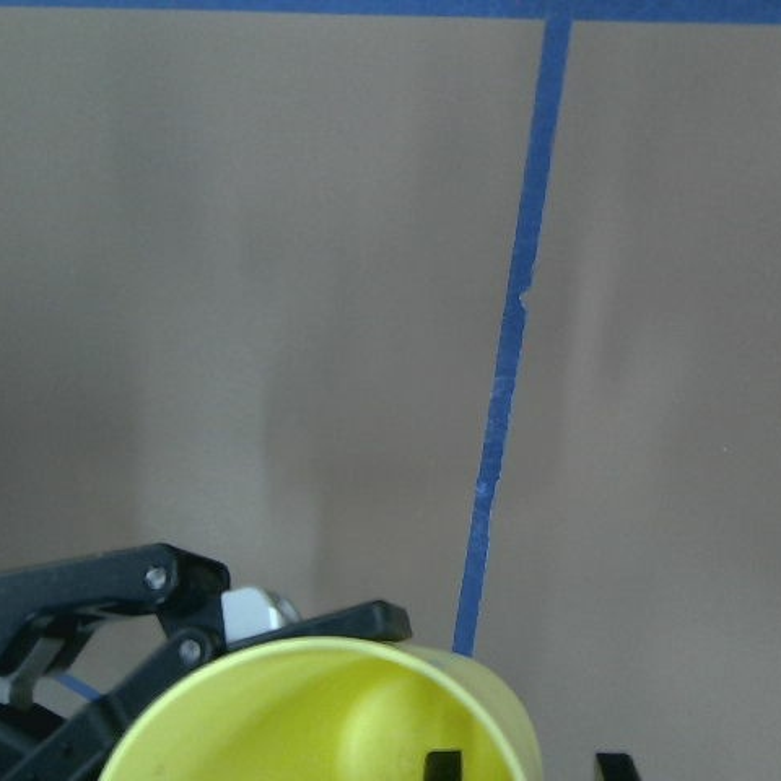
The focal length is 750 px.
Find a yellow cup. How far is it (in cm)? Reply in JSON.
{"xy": [309, 708], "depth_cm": 19.9}
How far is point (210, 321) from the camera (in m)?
0.365
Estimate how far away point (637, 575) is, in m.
0.288
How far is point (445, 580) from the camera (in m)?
0.328
